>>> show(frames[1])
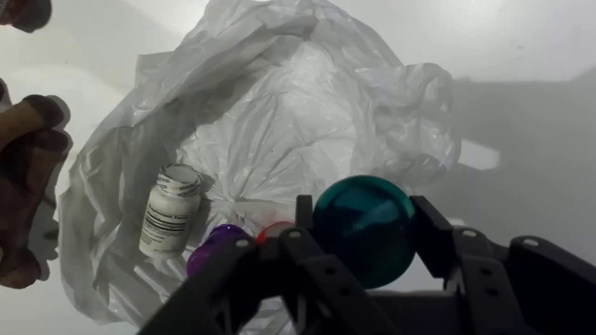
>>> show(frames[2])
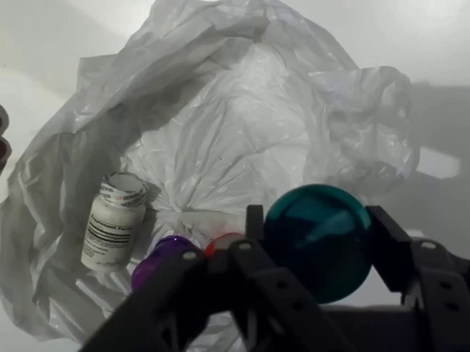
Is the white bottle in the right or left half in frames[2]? left
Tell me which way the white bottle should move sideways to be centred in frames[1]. right
